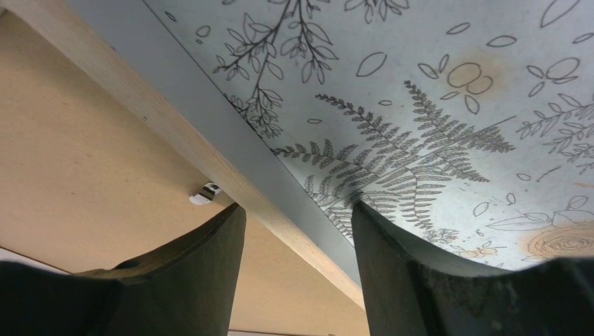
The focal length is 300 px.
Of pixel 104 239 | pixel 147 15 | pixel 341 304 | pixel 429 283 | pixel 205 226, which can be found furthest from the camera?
pixel 341 304

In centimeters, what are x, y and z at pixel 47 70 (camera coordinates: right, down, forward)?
(-8.7, -3.5, 10.3)

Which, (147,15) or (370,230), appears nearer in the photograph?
(147,15)

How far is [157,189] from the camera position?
0.507ft

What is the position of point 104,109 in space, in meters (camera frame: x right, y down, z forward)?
(-0.075, -0.024, 0.114)

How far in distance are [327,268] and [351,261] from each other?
0.018 meters

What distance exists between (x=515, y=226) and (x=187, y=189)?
0.161m

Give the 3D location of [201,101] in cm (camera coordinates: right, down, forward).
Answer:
(-3.2, -2.3, 9.9)

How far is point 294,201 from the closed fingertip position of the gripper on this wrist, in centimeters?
1.1

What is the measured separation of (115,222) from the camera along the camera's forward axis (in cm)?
19.5

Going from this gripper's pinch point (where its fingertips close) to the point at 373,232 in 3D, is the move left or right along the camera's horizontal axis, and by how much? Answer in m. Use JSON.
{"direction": "right", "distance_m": 0.027}

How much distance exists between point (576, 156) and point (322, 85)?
0.092 metres

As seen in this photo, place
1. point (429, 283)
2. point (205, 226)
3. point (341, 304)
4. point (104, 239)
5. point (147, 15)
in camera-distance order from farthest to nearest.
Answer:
point (341, 304)
point (104, 239)
point (205, 226)
point (147, 15)
point (429, 283)

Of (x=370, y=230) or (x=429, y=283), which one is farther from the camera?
(x=370, y=230)

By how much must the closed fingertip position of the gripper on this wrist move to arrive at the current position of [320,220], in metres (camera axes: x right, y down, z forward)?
(0.011, 0.007, 0.006)

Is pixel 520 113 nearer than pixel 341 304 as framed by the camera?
Yes

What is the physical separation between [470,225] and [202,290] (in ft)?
0.424

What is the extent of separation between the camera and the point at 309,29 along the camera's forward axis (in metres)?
0.084

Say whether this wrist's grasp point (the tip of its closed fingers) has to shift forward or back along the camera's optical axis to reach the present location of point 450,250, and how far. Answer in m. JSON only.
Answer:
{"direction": "forward", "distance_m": 0.023}

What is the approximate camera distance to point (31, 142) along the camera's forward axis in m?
0.136

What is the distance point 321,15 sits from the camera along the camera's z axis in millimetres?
80

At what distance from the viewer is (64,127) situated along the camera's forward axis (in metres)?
0.126

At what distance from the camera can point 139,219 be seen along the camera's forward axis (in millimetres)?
186

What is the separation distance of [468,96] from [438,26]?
26 mm

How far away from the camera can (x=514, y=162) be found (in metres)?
0.111

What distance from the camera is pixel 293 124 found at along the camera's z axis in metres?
0.113

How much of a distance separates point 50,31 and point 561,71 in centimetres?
13.7
